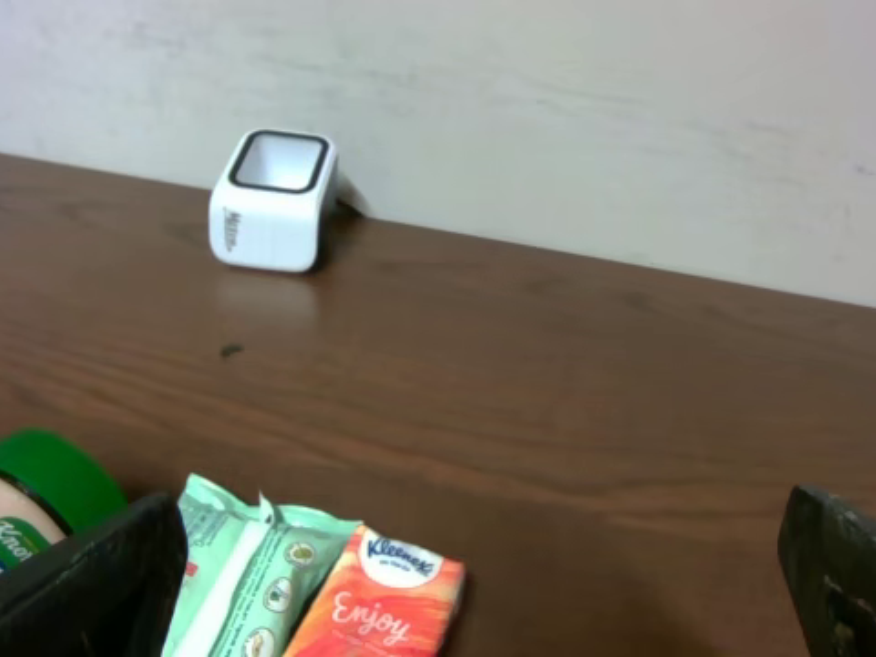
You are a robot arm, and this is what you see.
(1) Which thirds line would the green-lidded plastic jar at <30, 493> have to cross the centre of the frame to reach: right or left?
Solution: Right
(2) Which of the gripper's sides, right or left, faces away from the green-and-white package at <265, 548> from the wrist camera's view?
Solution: Right
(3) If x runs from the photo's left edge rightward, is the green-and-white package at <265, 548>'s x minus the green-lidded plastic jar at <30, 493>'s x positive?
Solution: Yes
